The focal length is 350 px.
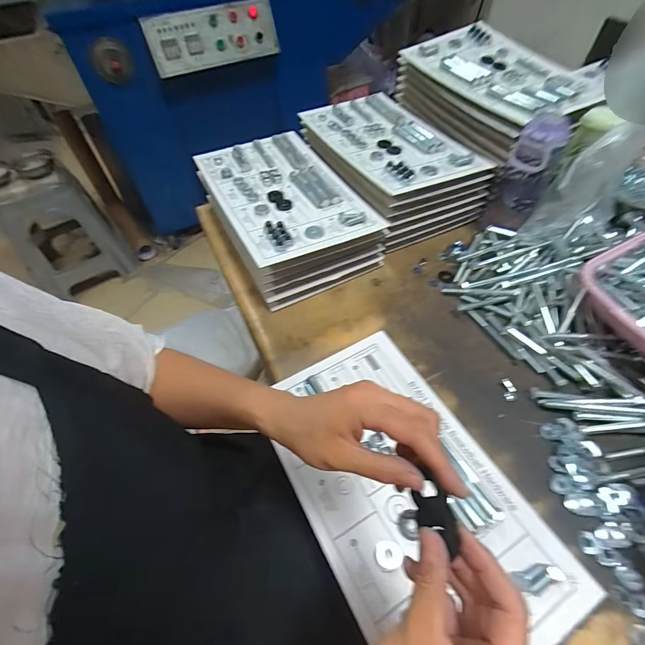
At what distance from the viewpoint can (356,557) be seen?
380 mm

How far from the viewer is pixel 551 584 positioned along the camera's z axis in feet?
1.181

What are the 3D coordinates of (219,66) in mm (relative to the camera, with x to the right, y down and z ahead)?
(-382, -948, 1304)

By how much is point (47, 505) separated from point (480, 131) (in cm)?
84.3

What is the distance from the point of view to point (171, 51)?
4.025 feet

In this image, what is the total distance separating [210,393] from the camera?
1.117 ft

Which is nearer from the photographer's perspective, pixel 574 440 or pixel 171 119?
pixel 574 440

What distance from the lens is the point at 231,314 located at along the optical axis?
143.4 cm

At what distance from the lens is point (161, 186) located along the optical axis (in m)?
1.678

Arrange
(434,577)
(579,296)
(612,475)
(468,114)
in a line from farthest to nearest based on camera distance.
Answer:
(468,114) → (579,296) → (612,475) → (434,577)

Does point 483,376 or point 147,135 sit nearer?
point 483,376

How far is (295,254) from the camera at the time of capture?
1.715 feet

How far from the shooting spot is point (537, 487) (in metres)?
0.419

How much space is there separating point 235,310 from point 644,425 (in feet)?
4.104

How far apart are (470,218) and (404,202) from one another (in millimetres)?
192

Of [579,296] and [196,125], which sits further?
[196,125]

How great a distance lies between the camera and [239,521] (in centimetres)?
41.3

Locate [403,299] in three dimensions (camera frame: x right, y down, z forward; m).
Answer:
(0.140, -0.040, 0.608)

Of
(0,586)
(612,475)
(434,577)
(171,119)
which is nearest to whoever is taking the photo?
(0,586)

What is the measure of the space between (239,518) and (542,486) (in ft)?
1.185

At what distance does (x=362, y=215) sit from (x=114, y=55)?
49.32 inches

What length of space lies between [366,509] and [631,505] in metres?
0.300

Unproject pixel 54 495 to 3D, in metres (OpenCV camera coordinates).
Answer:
(-0.151, 0.098, 0.198)
